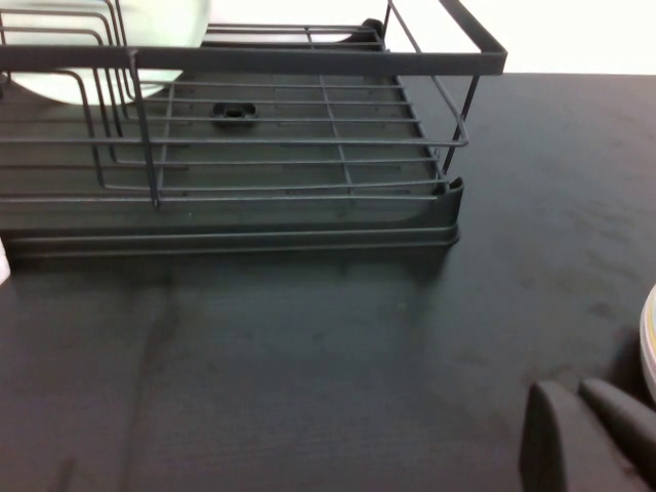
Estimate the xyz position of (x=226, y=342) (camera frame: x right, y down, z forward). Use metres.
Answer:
(-0.052, 0.043, 0.323)

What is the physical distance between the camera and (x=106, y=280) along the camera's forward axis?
0.350 metres

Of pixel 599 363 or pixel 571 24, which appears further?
pixel 571 24

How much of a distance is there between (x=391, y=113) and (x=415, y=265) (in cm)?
17.9

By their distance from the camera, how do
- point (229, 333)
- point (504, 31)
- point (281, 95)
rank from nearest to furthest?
point (229, 333) → point (281, 95) → point (504, 31)

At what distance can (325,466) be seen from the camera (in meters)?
0.276

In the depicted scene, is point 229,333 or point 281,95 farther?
point 281,95

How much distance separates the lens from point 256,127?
47.5cm

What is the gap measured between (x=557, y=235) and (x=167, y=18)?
0.377 m

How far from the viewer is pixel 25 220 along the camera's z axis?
37.4cm

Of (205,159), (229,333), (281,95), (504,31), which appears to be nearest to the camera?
(229,333)

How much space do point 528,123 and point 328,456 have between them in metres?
0.368

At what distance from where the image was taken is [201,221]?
0.391 metres

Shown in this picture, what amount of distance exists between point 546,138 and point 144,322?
1.186 ft

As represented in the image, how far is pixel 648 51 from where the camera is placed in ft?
2.375

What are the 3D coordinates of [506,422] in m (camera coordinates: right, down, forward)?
(0.087, 0.079, 0.301)

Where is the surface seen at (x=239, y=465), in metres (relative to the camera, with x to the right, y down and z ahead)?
(-0.038, 0.090, 0.273)

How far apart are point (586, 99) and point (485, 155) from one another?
0.530ft

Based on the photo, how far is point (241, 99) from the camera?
19.46 inches

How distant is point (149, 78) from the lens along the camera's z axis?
50.1cm

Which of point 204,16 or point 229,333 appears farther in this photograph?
point 204,16

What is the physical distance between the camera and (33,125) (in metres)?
0.450

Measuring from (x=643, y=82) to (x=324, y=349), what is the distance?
19.18 inches
